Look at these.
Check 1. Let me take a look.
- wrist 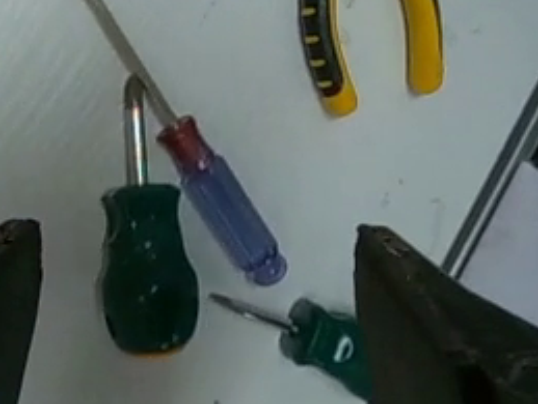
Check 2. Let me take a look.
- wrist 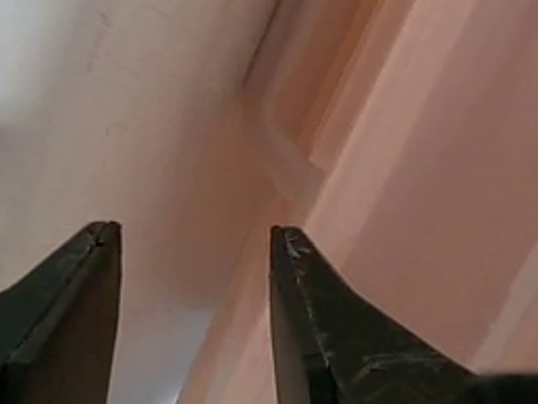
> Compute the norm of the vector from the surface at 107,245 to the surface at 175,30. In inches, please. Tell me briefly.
~3.1 inches
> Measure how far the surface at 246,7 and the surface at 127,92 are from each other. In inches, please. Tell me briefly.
Straight line: 2.2 inches.
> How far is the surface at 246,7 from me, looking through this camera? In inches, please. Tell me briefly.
I'd estimate 9.2 inches.
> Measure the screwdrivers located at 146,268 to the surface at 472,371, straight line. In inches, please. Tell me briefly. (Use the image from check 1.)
Just about 8.2 inches.
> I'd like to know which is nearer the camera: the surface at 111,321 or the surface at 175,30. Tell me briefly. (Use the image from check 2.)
Closer: the surface at 111,321
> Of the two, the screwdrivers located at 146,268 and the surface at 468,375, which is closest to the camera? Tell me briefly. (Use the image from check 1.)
The surface at 468,375 is nearer.
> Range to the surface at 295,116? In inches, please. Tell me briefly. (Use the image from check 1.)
12.9 inches or so.
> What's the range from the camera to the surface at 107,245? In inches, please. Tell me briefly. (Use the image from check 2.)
Depth: 5.4 inches.
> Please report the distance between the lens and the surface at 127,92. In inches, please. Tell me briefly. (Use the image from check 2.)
The surface at 127,92 sits about 7.7 inches away.
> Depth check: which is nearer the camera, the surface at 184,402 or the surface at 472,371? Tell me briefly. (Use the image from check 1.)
The closer one is the surface at 472,371.
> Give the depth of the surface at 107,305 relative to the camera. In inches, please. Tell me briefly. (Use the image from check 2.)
About 5.5 inches.
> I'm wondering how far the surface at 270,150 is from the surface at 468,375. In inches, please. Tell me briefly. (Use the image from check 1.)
~9.6 inches
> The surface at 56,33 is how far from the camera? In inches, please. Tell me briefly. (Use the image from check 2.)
It's about 6.1 inches away.
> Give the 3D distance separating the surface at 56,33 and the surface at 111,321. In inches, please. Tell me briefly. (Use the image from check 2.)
Best guess: 2.2 inches.
